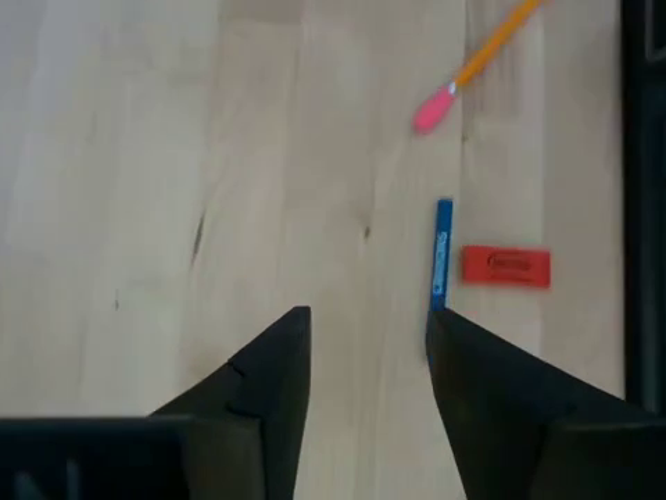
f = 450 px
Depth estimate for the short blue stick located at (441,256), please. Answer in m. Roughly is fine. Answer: around 0.24m
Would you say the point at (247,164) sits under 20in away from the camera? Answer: yes
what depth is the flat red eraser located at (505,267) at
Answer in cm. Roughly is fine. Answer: around 24cm
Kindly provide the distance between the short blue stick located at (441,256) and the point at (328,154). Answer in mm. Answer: around 82mm
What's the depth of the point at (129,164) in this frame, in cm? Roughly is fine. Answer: around 24cm
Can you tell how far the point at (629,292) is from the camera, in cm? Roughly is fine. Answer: around 25cm
